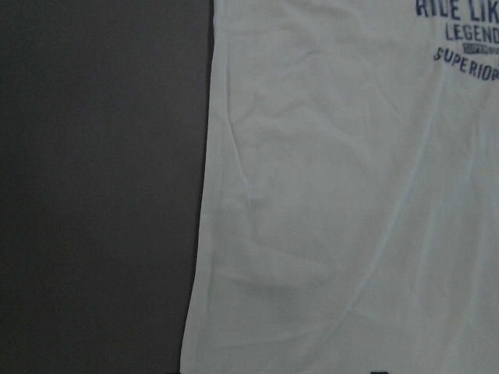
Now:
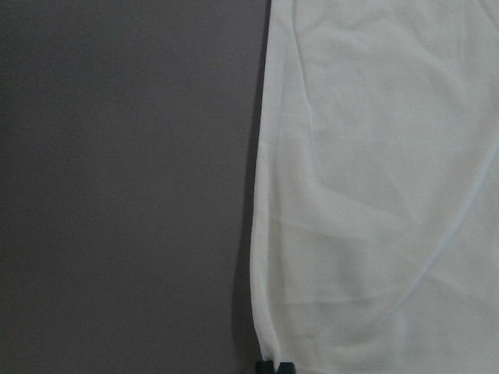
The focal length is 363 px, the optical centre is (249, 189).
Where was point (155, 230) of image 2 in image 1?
[122, 292]
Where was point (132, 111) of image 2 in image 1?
[99, 194]
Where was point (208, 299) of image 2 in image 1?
[168, 347]
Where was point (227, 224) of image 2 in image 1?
[181, 282]
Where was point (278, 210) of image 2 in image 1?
[223, 268]
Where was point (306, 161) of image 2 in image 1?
[244, 226]
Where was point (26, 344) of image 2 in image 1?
out of view
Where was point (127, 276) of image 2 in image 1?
[99, 332]
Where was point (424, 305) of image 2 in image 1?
[348, 337]
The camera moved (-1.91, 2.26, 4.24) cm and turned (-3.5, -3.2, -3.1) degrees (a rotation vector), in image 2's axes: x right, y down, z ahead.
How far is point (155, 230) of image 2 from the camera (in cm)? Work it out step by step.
In image 1: (122, 292)
Lens distortion: small
With the camera's turn undone = (122, 292) rotated by (3.5, 3.2, 3.1) degrees = (141, 261)
Disparity in y = 261 − 230 = 31 px
Pixels from centre = 261 − 189 = 72 px
Depth = (focal length × move down − pixels from centre × move ahead) / disparity = (363 × 2.26 − 72 × 4.24) / 31 = (820.38 − 305.28) / 31 = 515.1 / 31 = 16.6 cm
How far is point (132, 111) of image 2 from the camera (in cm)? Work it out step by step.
In image 1: (99, 194)
Lens distortion: small
With the camera's turn undone = (99, 194) rotated by (3.5, 3.2, 3.1) degrees = (123, 165)
Disparity in y = 165 − 111 = 54 px
Pixels from centre = 165 − 189 = -24 px
Depth = (focal length × move down − pixels from centre × move ahead) / disparity = (363 × 2.26 − (-24) × 4.24) / 54 = (820.38 − (-101.76)) / 54 = 922.14 / 54 = 17.1 cm
